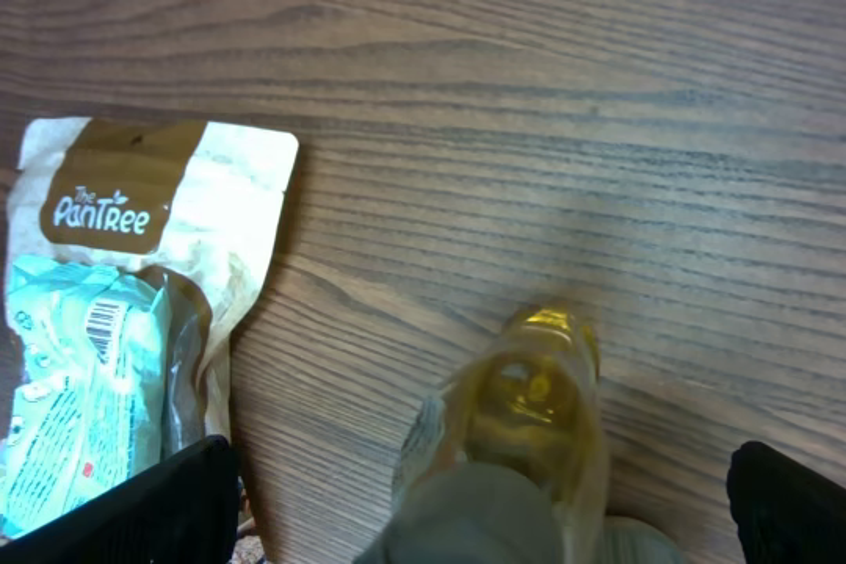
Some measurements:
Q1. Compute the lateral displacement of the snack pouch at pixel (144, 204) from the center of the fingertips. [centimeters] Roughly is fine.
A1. 15 centimeters to the left.

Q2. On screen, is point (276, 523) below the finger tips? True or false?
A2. True.

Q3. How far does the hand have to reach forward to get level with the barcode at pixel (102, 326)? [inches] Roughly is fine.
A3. Approx. 4 inches.

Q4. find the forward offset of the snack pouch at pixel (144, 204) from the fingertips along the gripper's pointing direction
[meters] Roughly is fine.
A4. Approx. 0.14 meters.

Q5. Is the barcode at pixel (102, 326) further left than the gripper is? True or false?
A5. True.

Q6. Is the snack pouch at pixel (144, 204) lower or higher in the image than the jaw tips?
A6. Higher.

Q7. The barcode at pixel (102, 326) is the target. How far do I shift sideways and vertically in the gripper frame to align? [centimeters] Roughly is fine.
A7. 16 centimeters to the left and 3 centimeters down.

